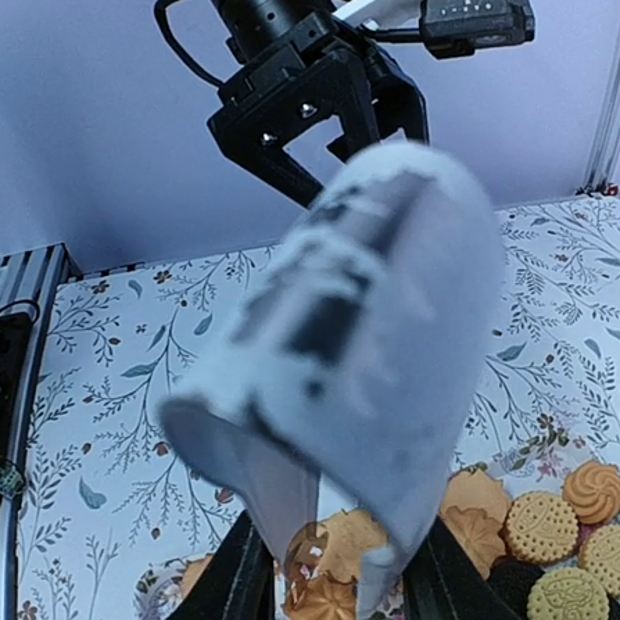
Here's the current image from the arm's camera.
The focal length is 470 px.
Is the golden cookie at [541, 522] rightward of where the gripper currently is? Yes
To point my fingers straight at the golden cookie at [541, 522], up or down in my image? Down
